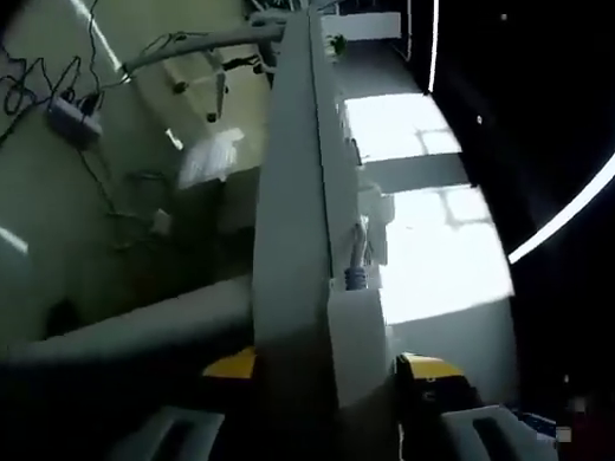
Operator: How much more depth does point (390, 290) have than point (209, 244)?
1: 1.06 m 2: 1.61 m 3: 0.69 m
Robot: 2
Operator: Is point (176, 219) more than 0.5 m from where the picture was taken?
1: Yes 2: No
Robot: 1
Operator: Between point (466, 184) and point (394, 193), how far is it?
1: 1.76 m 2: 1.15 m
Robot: 2
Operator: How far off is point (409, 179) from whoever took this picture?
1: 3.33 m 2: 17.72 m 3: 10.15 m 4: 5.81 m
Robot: 1
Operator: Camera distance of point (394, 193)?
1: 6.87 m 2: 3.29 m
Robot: 2
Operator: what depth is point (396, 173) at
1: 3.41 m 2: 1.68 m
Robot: 1
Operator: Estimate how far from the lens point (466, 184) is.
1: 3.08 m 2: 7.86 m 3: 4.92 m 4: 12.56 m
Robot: 1
